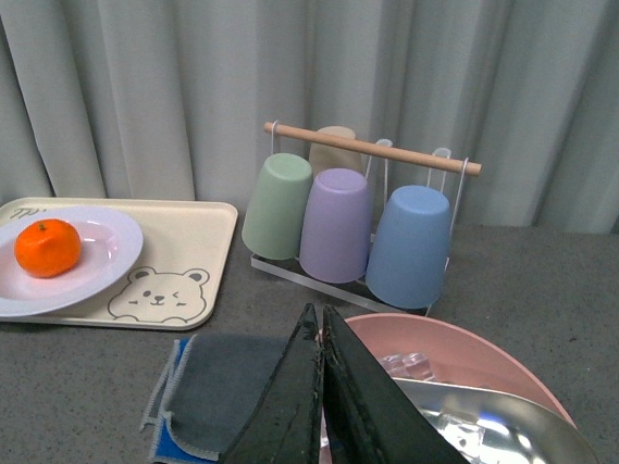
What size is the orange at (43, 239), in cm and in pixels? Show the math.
Actual size ≈ 7.0 cm
Endpoints: (35, 222), (60, 272)
Apparent size = √((60 - 35)² + (272 - 222)²) = 56 px
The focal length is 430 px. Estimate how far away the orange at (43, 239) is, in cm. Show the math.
Depth = focal length · actual size / apparent size = 430 · 7.0 / 56 = 53.8 cm
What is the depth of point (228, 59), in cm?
56.7
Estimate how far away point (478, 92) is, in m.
0.598
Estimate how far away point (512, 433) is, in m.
0.278
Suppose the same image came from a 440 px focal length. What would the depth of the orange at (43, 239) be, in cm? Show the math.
Depth = focal length · actual size / apparent size = 440 · 7.0 / 56 = 55.0 cm
